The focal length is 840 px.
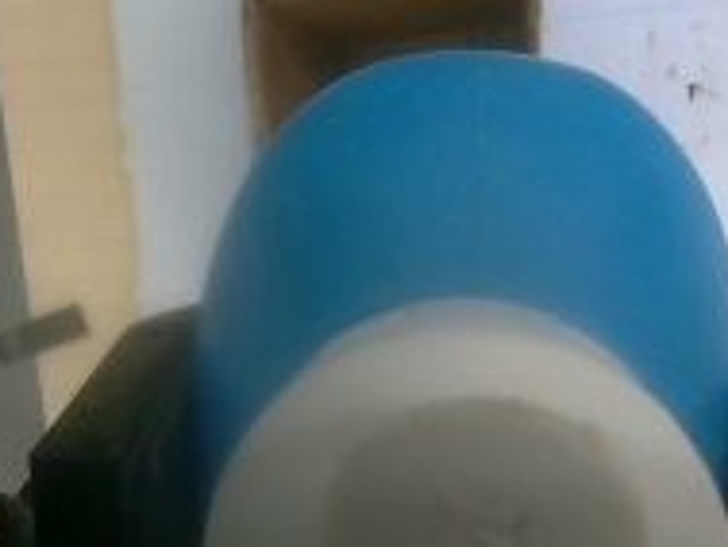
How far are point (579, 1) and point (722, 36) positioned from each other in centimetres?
7.1

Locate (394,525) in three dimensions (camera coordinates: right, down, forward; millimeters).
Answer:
(2, 19, 62)

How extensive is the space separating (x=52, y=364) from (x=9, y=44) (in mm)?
191

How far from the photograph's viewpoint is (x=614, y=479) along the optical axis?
0.060m

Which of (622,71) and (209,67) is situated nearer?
(622,71)

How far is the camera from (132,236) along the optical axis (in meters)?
0.492

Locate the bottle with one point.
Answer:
(468, 225)

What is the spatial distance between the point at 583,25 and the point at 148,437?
1.304 feet

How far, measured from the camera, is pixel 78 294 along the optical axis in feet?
1.659

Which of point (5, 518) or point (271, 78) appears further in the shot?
point (271, 78)

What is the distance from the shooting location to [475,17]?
0.326 meters

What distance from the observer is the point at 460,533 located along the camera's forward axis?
0.061m

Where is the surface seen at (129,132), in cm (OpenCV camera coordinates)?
(-13.2, -7.8, 47.5)

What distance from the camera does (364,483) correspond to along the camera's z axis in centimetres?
6.2

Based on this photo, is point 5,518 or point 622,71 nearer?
point 5,518

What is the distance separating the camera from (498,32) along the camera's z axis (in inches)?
12.68

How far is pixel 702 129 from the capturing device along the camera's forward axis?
1.386 feet

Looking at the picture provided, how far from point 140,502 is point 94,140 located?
44.9cm
